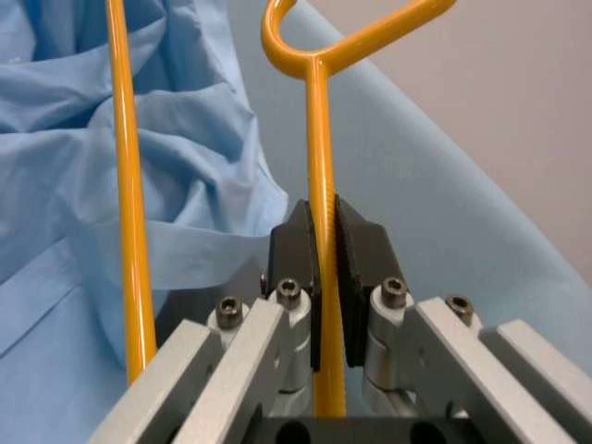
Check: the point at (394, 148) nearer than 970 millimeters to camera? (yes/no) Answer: yes
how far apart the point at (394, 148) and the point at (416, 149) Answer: 37 millimeters
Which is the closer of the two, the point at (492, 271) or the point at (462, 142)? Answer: the point at (492, 271)
